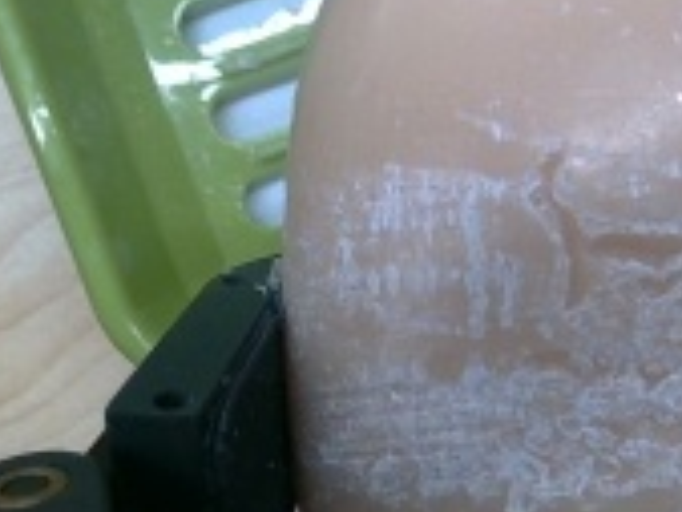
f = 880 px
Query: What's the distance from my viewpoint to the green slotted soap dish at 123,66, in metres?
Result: ~0.173 m
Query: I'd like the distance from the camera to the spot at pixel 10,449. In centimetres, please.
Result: ~19.5 cm
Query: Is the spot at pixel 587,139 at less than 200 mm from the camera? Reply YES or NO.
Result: YES
